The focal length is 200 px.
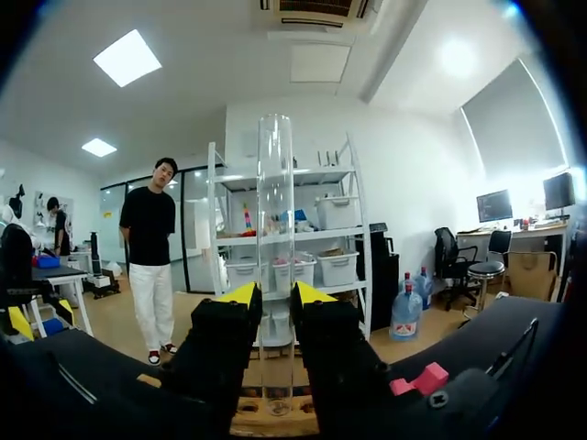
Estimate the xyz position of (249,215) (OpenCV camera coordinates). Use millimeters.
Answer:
(-295, 23, 1814)

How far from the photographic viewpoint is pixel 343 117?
1934 millimetres

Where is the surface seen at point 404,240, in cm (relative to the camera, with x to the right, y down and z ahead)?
(132.7, 29.3, 176.4)

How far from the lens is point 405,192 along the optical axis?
5.934ft

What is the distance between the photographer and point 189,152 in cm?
312.8

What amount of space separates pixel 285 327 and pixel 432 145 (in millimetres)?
2766

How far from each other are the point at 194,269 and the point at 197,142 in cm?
224.0

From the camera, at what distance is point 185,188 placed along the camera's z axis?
326.4cm

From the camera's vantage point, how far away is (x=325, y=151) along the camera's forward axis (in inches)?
75.00

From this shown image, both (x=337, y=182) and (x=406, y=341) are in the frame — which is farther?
(x=337, y=182)

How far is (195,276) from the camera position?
3162 millimetres

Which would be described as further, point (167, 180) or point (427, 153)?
point (427, 153)

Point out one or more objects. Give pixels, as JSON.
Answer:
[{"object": "red clip", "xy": [419, 379]}, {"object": "wooden rack", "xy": [276, 421]}, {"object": "clear test tube", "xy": [276, 211]}]

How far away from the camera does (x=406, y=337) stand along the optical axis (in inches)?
42.02

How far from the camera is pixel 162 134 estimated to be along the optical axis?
97.77 inches

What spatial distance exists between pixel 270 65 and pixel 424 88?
1.80 m

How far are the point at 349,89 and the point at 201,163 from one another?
2.65 metres

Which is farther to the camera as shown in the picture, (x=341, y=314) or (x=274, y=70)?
(x=274, y=70)
